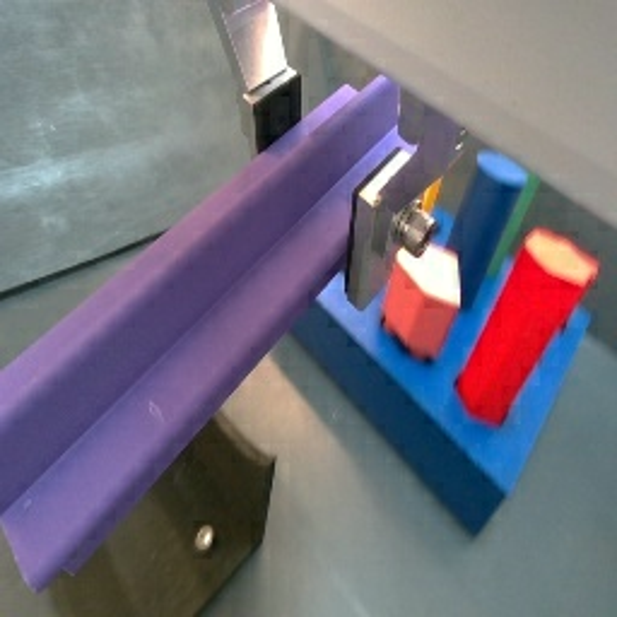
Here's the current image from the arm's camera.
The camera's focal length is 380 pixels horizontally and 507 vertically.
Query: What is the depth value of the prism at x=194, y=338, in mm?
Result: 119
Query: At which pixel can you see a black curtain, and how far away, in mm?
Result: Not in the image.
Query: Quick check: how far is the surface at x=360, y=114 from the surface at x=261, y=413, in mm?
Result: 209
